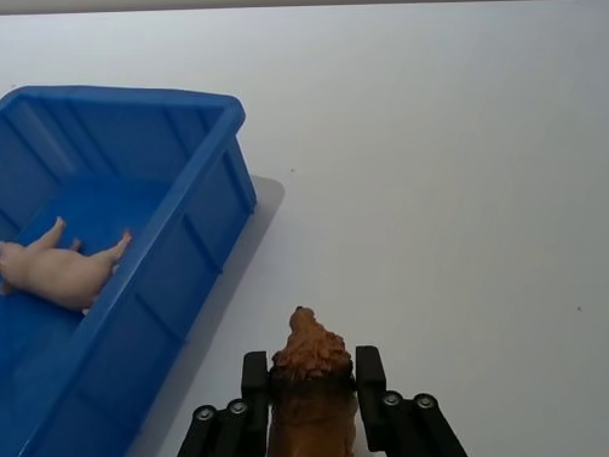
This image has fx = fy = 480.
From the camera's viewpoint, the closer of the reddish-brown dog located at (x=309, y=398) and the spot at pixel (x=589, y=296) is the reddish-brown dog located at (x=309, y=398).
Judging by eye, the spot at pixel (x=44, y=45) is 53 centimeters from the camera.
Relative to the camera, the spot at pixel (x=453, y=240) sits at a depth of 26 centimeters.
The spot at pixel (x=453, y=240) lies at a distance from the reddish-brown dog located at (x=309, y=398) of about 14 centimeters.
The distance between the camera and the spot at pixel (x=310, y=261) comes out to 27 centimeters.
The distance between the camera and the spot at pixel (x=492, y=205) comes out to 27 centimeters.
